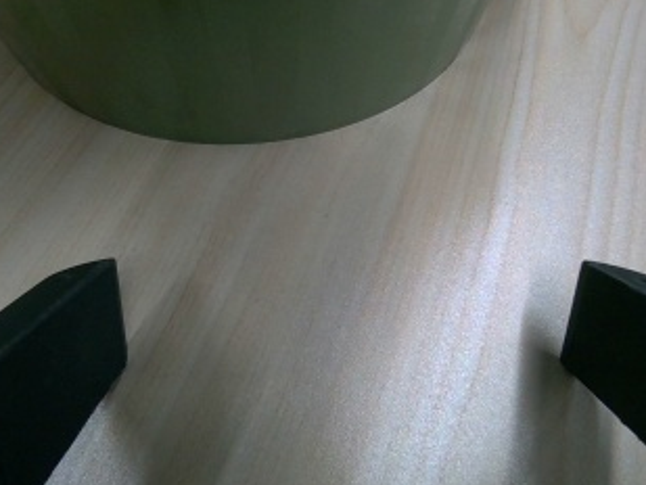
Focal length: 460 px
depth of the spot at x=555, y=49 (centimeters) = 14
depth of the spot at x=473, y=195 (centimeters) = 12
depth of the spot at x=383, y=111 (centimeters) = 13
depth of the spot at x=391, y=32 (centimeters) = 10
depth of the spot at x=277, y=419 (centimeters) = 9
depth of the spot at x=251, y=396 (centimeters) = 9
